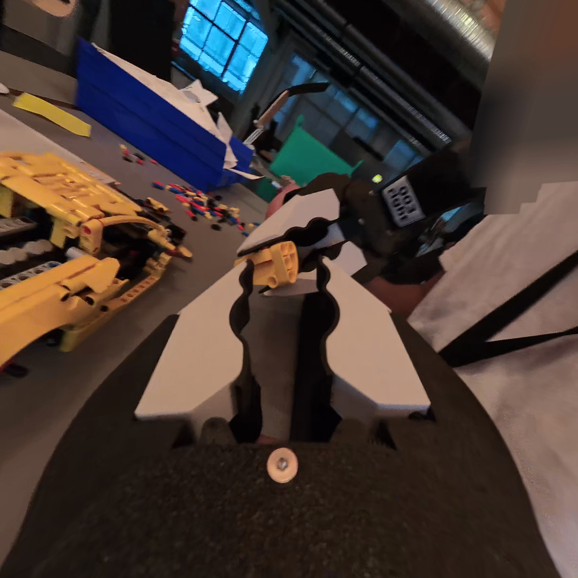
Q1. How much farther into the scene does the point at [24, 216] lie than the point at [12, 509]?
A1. 52 mm

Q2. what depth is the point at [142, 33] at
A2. 1091 mm

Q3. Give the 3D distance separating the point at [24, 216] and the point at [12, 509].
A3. 148 mm

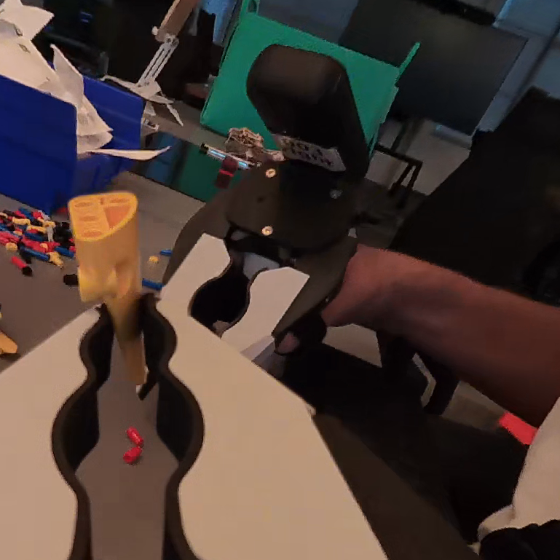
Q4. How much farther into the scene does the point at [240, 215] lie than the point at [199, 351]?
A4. 234 mm

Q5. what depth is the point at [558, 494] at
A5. 305 mm

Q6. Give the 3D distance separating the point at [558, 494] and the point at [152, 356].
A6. 252 mm

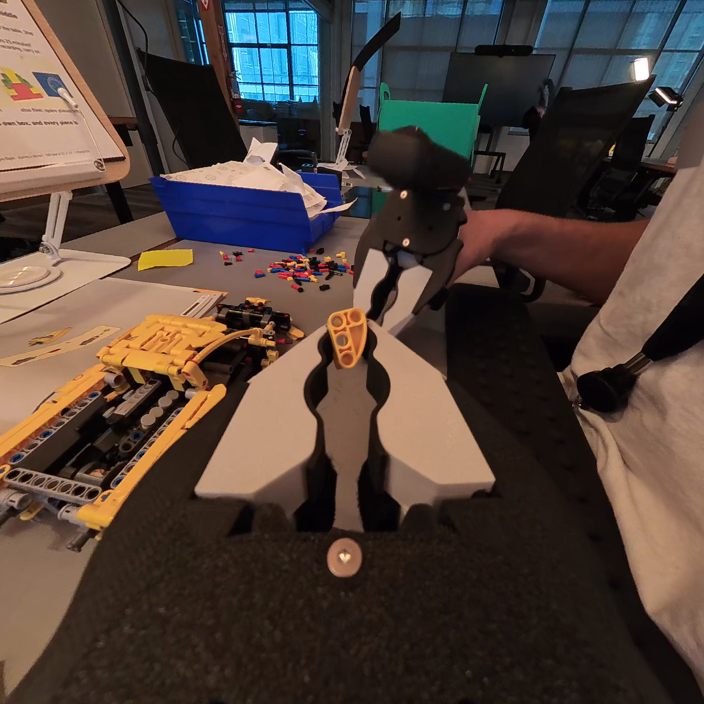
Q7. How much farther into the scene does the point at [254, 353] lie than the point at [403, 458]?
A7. 197 mm

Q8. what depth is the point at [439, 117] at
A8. 1131 mm

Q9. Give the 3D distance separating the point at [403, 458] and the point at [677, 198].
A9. 297 mm

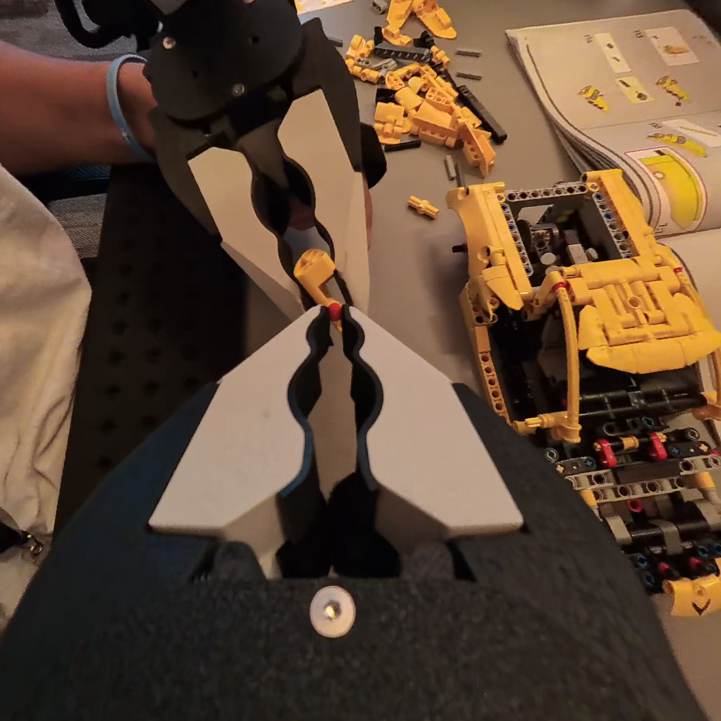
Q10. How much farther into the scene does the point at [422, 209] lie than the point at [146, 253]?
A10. 42 mm

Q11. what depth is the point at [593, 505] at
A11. 205 mm

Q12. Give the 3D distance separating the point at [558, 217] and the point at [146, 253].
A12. 292 mm

